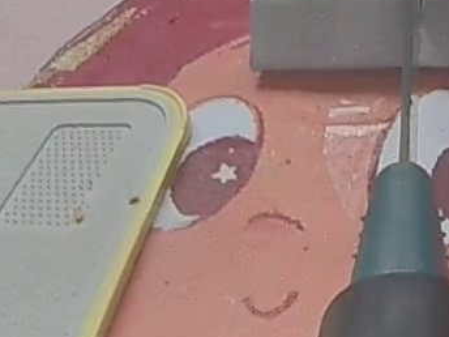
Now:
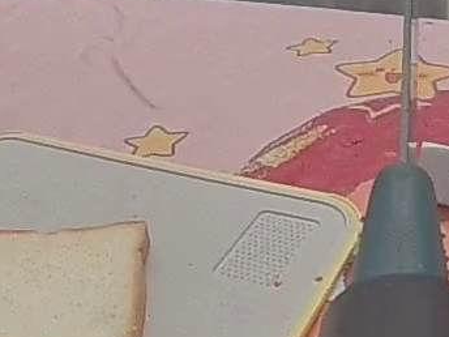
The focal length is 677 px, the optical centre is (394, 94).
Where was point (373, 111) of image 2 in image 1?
out of view
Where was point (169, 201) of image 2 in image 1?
out of view
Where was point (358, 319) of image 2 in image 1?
on the gripper
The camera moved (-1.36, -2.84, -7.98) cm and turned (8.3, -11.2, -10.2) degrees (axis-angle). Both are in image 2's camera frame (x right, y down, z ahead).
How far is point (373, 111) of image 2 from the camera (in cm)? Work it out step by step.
Same point in image 1: out of view, so can't triangulate
Depth ~ 40.6 cm
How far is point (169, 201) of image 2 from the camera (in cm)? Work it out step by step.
Same point in image 1: out of view, so can't triangulate
Depth ~ 31.9 cm
